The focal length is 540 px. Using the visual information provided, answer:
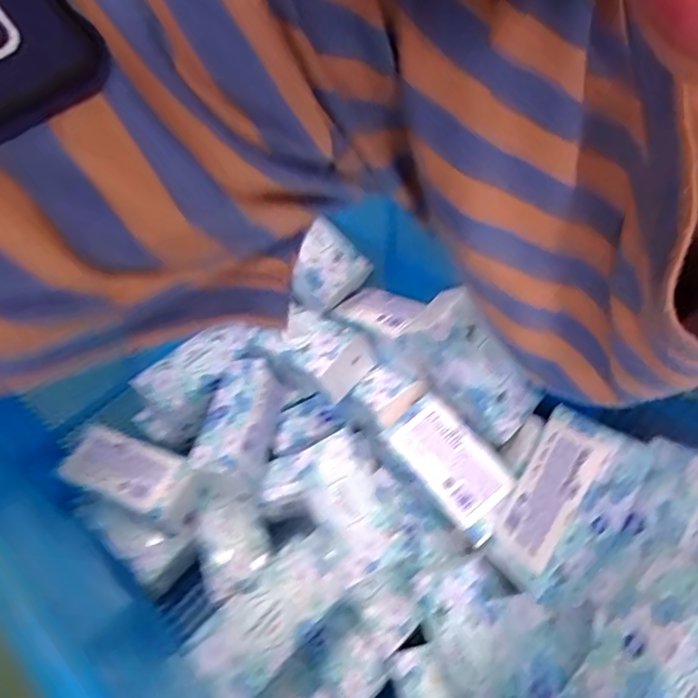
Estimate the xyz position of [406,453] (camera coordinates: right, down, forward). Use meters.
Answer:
(0.070, 0.128, 0.661)

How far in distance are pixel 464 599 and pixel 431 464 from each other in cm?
15.1

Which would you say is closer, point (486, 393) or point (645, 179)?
point (645, 179)

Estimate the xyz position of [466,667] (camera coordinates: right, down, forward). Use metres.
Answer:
(0.128, 0.346, 0.587)

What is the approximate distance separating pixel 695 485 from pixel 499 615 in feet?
0.766

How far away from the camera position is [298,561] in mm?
634

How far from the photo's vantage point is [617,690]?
450 mm

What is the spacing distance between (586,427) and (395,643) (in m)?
0.357

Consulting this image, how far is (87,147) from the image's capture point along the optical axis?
10.9cm

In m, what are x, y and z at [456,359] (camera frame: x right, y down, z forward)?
(0.124, 0.012, 0.624)

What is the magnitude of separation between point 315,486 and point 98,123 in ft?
2.064

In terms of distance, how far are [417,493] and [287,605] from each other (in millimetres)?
231

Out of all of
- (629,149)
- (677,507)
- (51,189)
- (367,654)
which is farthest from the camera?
(367,654)

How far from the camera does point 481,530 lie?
24.02 inches

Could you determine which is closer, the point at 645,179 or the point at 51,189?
the point at 51,189

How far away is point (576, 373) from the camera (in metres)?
0.242

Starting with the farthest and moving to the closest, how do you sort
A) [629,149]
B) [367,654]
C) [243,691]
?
[367,654]
[243,691]
[629,149]

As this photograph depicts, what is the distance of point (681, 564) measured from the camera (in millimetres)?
468

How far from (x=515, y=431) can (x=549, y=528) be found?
0.486ft

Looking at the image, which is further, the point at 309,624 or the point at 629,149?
the point at 309,624

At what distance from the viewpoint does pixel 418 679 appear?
2.096 feet

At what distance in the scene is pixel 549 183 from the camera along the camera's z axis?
0.614 feet

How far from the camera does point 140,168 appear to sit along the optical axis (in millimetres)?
120
